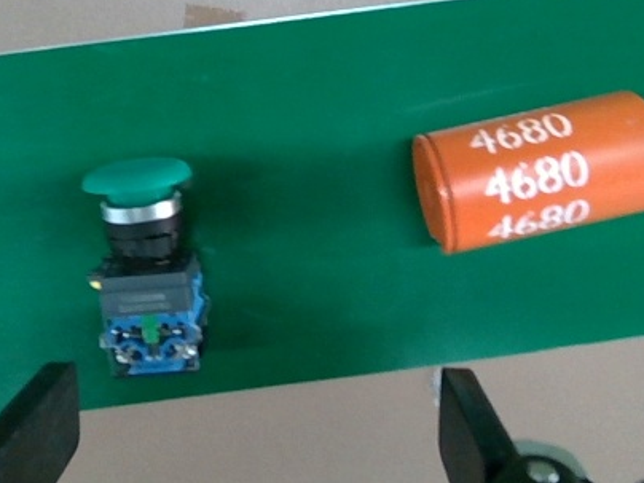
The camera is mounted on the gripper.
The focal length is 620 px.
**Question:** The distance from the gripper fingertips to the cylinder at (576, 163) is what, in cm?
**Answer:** Around 12.3 cm, I'd say.

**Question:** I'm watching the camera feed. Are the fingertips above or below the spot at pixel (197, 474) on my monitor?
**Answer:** In the picture, the fingertips are above the spot at pixel (197, 474).

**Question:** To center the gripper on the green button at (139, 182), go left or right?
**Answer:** The green button at (139, 182)? left.

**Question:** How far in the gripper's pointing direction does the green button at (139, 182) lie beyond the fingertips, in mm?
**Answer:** It's 55 mm.

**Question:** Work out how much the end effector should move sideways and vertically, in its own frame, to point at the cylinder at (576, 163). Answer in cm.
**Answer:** Shift 10.1 cm to the right and 5.3 cm up.

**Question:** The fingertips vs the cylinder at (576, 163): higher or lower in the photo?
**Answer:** The fingertips are lower in the photo.

